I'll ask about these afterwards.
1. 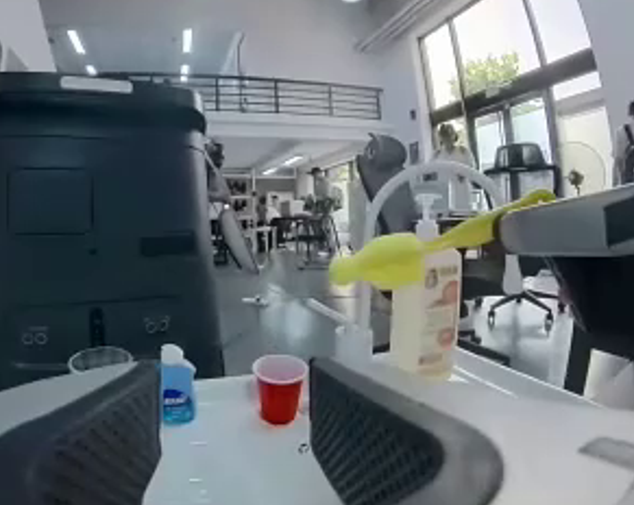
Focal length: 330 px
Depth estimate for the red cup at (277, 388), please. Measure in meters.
0.43 metres
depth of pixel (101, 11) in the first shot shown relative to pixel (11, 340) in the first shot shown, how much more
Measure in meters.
3.25 metres
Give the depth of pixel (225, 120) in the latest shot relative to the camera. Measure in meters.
5.51 metres
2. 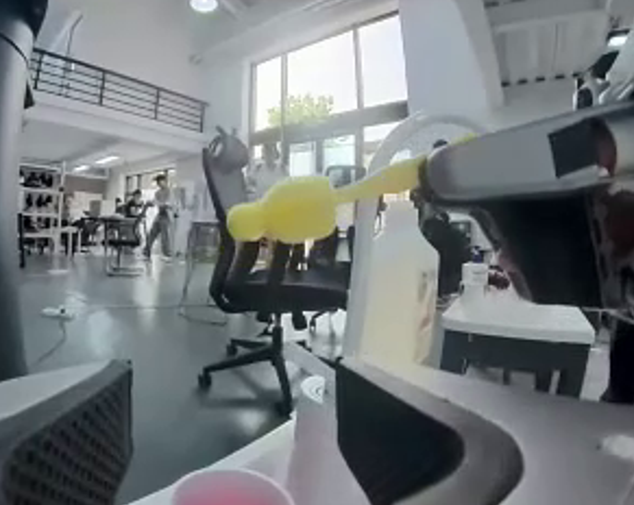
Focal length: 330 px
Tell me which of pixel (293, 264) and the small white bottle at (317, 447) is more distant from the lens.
pixel (293, 264)
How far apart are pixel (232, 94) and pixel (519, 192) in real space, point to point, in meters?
6.87 metres
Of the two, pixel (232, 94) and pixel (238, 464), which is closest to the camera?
pixel (238, 464)
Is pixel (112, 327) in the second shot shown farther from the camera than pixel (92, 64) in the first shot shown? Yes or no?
no
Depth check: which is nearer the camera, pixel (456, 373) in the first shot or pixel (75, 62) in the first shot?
pixel (456, 373) in the first shot
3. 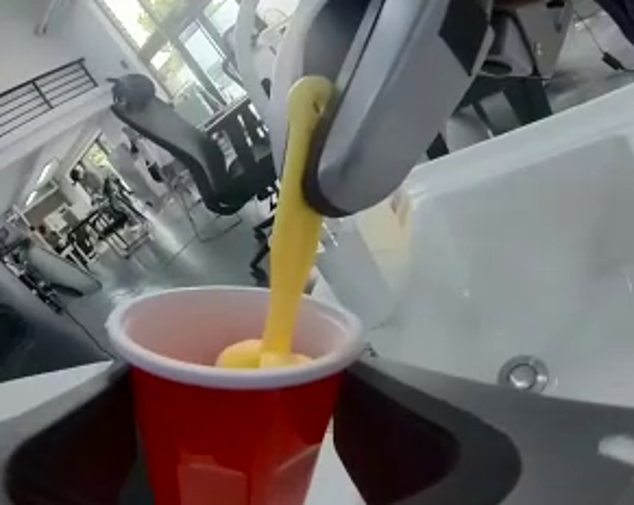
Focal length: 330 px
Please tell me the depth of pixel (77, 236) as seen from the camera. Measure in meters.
4.13 metres
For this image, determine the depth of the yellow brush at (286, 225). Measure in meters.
0.10 metres
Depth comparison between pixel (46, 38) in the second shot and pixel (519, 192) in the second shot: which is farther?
pixel (46, 38) in the second shot
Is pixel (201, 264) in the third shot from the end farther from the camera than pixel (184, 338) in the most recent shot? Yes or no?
yes
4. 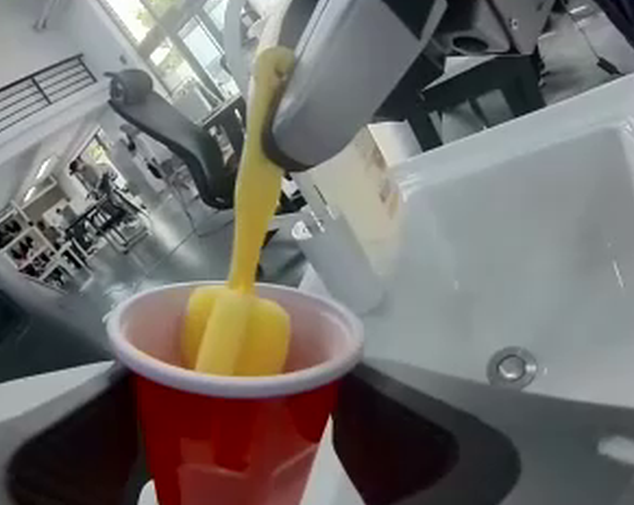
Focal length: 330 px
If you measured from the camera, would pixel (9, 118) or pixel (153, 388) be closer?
pixel (153, 388)
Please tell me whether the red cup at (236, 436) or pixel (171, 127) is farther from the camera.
pixel (171, 127)
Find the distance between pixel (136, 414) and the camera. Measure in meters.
0.09 metres
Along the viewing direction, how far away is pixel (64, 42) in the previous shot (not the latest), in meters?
4.32 metres
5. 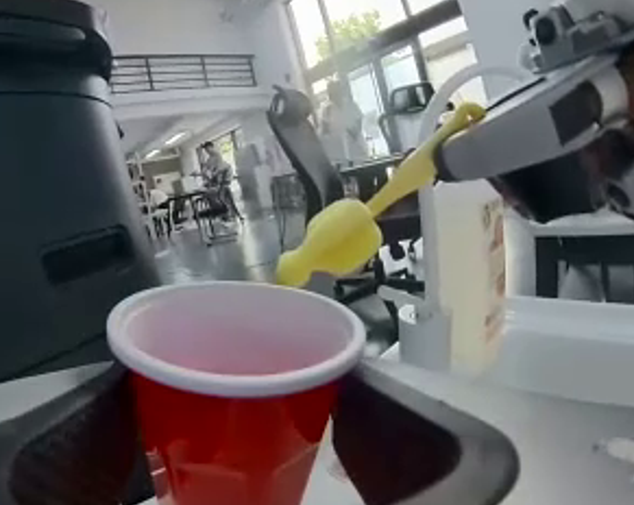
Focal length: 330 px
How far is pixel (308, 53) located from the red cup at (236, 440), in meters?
6.87 metres
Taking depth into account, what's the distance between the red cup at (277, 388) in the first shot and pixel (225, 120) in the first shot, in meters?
5.91 metres
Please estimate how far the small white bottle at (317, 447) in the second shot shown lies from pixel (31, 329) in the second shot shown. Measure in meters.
2.21 metres
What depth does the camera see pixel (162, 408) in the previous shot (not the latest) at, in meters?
0.08 metres
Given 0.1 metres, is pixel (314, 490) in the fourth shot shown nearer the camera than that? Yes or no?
no
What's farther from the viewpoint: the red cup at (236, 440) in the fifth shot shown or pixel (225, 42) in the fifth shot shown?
pixel (225, 42) in the fifth shot shown
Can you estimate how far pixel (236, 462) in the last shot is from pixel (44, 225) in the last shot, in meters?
0.35 metres
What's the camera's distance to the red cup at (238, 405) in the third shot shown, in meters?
0.08 metres
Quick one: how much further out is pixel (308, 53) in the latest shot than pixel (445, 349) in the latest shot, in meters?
5.40 metres
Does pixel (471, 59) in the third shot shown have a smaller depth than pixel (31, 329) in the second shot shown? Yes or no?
yes
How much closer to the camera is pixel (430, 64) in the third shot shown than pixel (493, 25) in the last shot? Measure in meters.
3.32 metres
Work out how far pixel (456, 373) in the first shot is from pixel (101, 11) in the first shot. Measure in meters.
6.27 metres
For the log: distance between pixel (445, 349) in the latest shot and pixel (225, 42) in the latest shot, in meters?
7.08 metres
